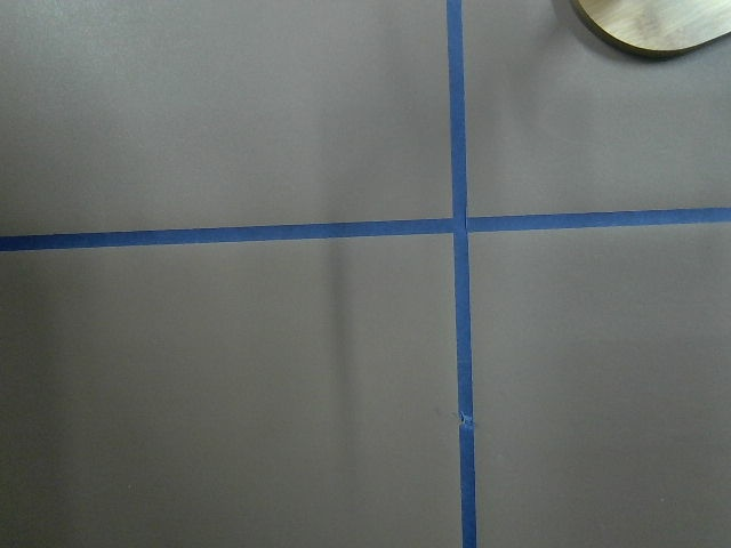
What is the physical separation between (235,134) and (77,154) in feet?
0.361

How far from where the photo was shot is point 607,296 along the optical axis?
0.359m

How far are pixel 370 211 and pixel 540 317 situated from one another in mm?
136

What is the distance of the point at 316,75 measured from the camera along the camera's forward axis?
1.164ft

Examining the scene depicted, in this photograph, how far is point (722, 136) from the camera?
351mm

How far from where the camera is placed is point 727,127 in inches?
13.80

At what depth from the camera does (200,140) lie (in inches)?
14.14

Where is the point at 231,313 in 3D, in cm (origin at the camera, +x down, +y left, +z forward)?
(2.5, 9.3, 36.5)

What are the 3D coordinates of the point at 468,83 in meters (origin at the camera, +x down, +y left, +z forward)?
(-0.128, -0.068, 0.353)

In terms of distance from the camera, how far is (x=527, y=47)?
35.1cm

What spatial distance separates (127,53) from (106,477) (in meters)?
0.294

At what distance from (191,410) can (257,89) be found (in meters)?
0.224

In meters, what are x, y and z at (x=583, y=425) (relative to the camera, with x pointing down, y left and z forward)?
(0.102, -0.149, 0.364)

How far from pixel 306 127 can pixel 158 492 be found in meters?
0.274

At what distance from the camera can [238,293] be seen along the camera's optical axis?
0.364 metres

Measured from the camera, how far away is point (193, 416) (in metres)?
0.370

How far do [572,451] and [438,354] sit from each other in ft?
0.376

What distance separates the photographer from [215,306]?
14.38 inches
